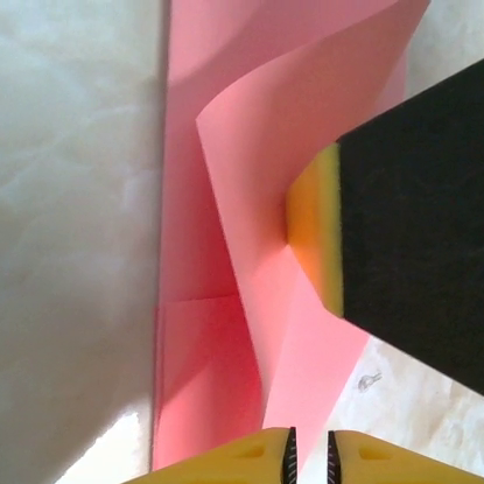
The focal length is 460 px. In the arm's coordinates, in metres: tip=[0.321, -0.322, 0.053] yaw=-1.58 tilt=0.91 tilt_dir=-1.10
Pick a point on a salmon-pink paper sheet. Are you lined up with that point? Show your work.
Salmon-pink paper sheet: at (272, 78)
Spot straight below the gripper: (206, 408)
Offset right in the picture ≈ 0.019 m
Offset up in the picture ≈ 0.086 m
Picture right, in the arm's axes = (cos(yaw), sin(yaw)) = (cos(-1.58), sin(-1.58)) = (-0.009, -1.000)
Picture up, in the arm's axes = (-sin(yaw), cos(yaw)) = (1.000, -0.009)
Move = offset right × picture right + offset up × picture up = 0.019 × (-0.009, -1.000) + 0.086 × (1.000, -0.009) = (0.086, -0.020) m
Target = tip + move = (0.321, -0.322) + (0.086, -0.020) = (0.407, -0.342) m
Distance to move = √(0.086² + (-0.020)²) = 0.088 m
Lined up (within 0.02 m)? 0.088 ≥ 0.02, so no
